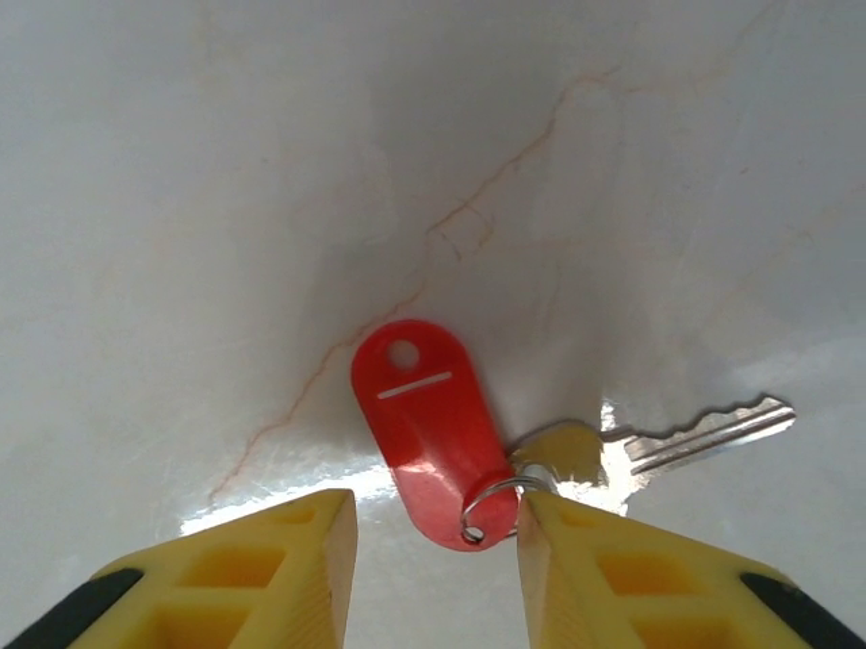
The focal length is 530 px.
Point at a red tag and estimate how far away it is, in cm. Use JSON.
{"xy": [422, 402], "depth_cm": 9.9}
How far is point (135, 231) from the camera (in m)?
0.092
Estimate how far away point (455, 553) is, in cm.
11.3
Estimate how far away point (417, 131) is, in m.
0.084
